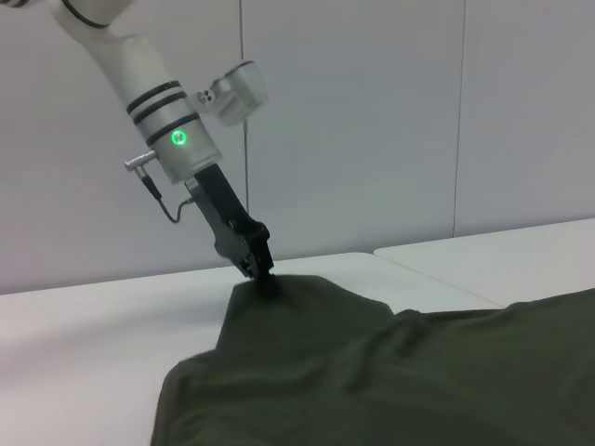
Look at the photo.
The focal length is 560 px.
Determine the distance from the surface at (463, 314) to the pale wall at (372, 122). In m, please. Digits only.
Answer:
0.412
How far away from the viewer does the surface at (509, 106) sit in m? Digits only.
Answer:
1.031
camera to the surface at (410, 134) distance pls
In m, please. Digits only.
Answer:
0.960
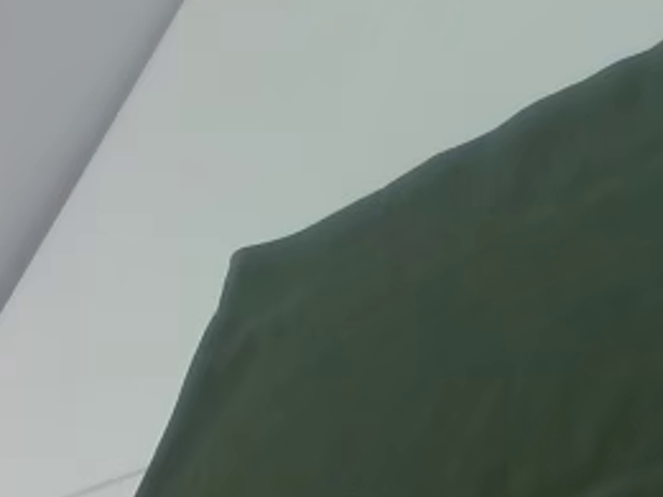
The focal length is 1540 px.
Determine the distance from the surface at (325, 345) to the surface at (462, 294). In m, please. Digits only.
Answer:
0.082
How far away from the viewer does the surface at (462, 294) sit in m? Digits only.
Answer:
0.544
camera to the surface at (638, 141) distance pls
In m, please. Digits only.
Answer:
0.515
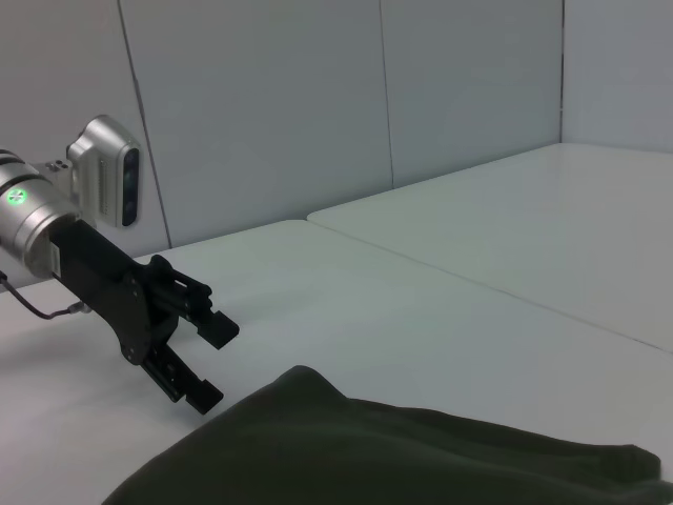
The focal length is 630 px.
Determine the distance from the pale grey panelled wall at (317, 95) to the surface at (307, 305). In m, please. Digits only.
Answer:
0.416
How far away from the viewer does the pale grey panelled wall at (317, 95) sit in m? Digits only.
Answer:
0.949
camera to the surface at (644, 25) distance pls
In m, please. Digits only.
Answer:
1.031
